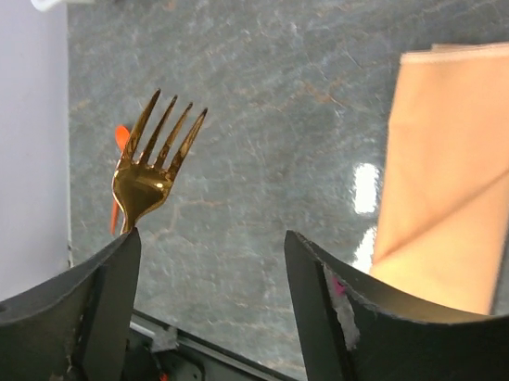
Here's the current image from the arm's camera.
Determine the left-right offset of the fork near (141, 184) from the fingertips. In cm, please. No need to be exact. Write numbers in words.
Three centimetres left

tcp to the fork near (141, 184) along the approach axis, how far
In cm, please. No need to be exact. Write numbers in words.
Two centimetres

